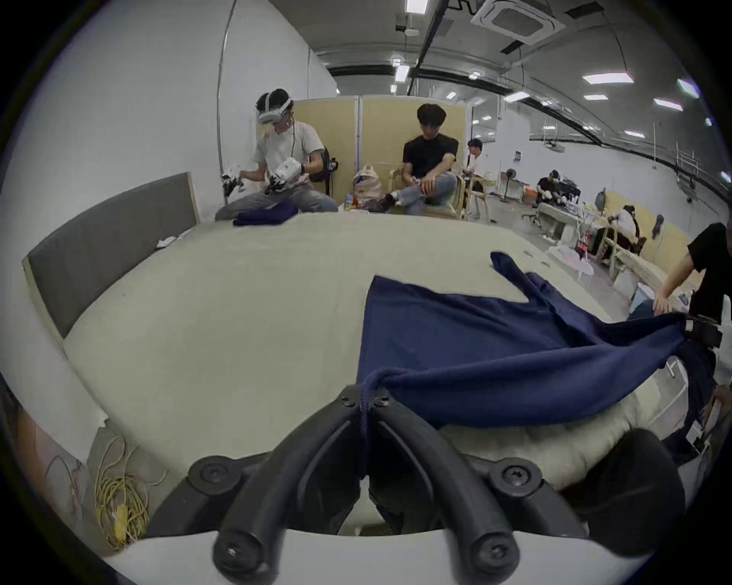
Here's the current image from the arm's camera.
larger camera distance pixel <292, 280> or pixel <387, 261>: pixel <387, 261>
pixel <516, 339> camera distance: 331mm
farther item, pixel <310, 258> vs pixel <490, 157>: pixel <490, 157>
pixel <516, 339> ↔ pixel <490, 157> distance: 8028mm
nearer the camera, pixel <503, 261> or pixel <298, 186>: pixel <503, 261>
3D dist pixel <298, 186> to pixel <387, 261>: 1057mm
